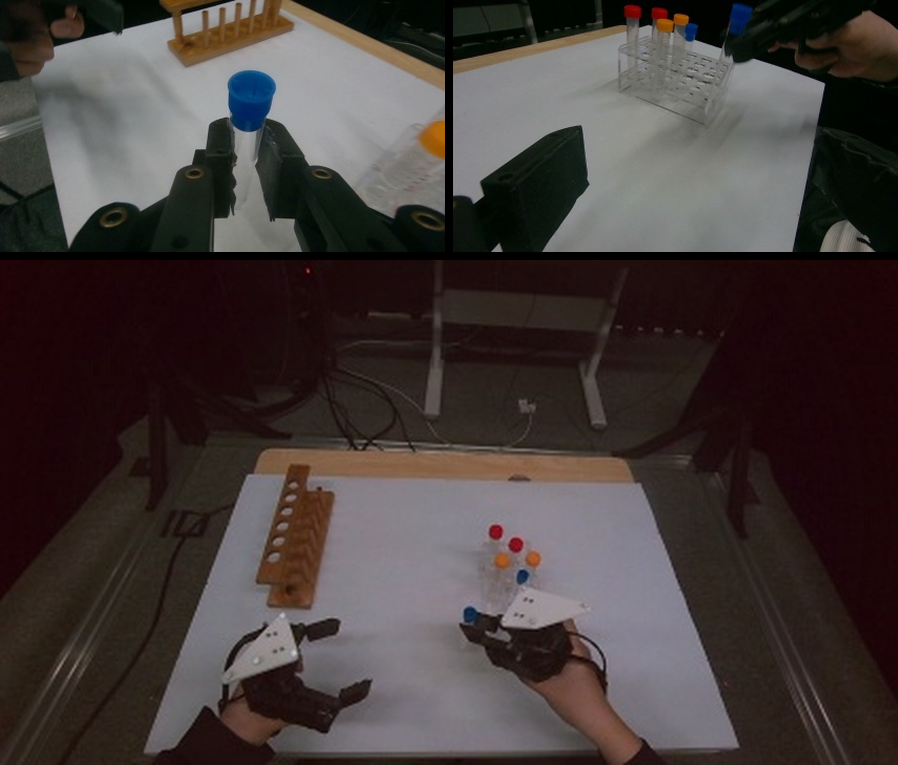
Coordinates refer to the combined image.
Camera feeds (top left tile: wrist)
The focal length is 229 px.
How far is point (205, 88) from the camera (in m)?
0.33
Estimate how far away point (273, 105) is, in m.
0.31
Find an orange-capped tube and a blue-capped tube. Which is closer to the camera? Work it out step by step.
Orange-capped tube: pixel (432, 139), depth ~ 12.6 cm
Blue-capped tube: pixel (251, 103), depth ~ 6.3 cm
Compare the depths: 6.3 < 12.6
Answer: blue-capped tube
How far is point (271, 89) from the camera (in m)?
0.07
